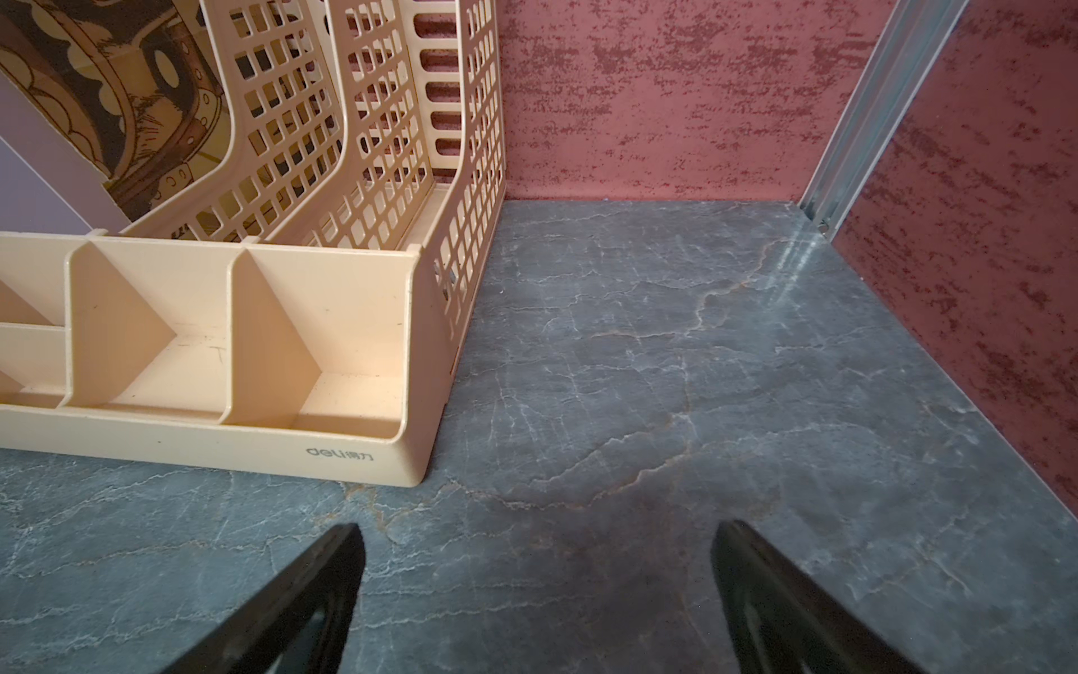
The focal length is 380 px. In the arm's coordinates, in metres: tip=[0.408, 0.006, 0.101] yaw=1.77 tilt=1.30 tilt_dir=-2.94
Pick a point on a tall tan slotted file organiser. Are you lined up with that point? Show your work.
Tall tan slotted file organiser: pixel (293, 327)
Spot straight below the gripper: (539, 638)
Gap right in the picture ≈ -0.130 m
Gap up in the picture ≈ 0.114 m
Picture right, in the arm's axes = (cos(yaw), sin(yaw)) = (cos(1.77), sin(1.77)) = (-0.198, 0.980)
Picture up, in the arm's axes = (-sin(yaw), cos(yaw)) = (-0.980, -0.198)
Move = gap right × picture right + gap up × picture up = -0.130 × (-0.198, 0.980) + 0.114 × (-0.980, -0.198) = (-0.086, -0.150) m
New position = tip + move = (0.408, 0.006) + (-0.086, -0.150) = (0.322, -0.144) m
Distance to move = √((-0.086)² + (-0.150)²) = 0.173 m
Lined up (within 0.02 m)? 0.173 ≥ 0.02, so no
